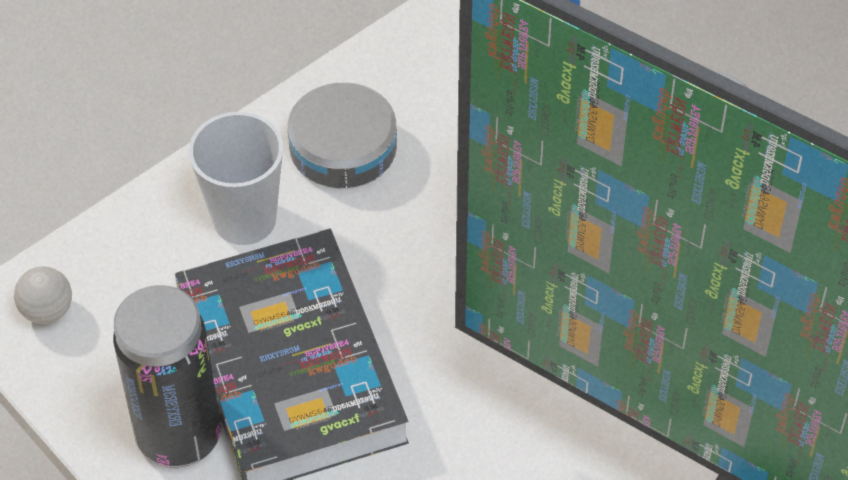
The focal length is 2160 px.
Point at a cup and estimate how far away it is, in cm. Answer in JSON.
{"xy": [239, 160], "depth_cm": 164.6}
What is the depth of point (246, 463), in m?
1.50
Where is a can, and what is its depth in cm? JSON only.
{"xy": [342, 135], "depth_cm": 166.7}
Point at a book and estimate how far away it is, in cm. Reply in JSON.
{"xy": [294, 360], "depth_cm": 155.3}
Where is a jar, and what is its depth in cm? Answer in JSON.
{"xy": [167, 375], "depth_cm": 143.2}
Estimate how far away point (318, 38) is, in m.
2.78
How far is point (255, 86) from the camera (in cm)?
273.7
